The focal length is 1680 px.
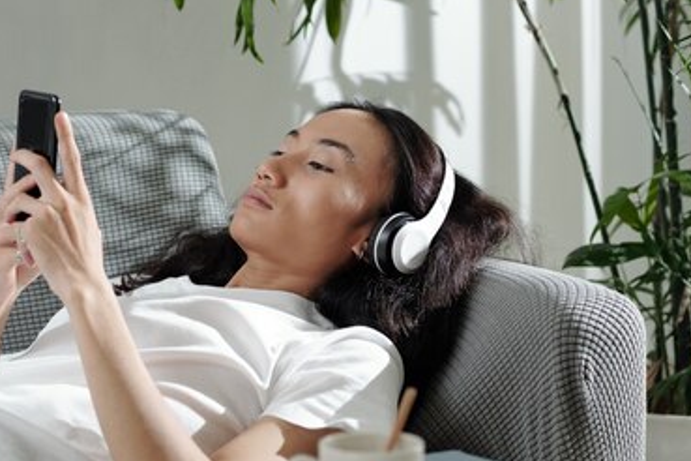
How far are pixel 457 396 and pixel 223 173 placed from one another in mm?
1413

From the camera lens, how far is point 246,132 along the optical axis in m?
3.22

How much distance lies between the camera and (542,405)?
1.73 m

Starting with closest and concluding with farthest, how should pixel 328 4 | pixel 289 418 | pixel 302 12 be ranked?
pixel 289 418 < pixel 328 4 < pixel 302 12

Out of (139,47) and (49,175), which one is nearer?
(49,175)

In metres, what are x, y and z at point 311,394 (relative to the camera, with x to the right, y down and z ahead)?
(-0.03, 0.16, 1.66)

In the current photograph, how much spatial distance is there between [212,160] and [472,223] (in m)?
0.49

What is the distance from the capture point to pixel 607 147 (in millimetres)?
3656

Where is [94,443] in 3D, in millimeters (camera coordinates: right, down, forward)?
(-255, 216, 1692)

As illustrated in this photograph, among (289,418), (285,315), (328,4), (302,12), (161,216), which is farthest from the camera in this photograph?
(302,12)

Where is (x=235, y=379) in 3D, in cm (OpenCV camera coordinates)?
(-12, 16, 179)

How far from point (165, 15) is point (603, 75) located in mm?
1021

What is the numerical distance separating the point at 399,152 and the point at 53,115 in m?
0.47

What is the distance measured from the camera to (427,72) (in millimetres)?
3419

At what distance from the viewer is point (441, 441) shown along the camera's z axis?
6.21 feet

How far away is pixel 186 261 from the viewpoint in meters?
2.16

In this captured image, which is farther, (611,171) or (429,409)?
(611,171)

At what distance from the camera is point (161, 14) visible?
122 inches

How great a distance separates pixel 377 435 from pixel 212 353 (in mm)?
683

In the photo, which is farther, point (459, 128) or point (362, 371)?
point (459, 128)

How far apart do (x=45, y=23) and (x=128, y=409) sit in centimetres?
162

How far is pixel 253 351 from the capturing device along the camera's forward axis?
1818 mm

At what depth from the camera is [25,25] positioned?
2.97 metres
